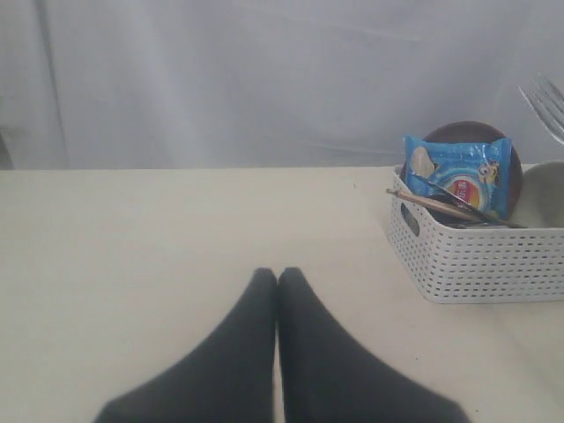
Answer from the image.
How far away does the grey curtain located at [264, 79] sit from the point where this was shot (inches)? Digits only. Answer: 32.0
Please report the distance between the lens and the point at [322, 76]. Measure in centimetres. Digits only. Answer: 82.1
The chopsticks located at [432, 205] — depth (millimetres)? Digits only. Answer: 434
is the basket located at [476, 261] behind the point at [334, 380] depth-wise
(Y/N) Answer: Y
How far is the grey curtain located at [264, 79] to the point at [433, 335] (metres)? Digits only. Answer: 0.564
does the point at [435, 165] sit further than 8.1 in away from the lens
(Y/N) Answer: Y
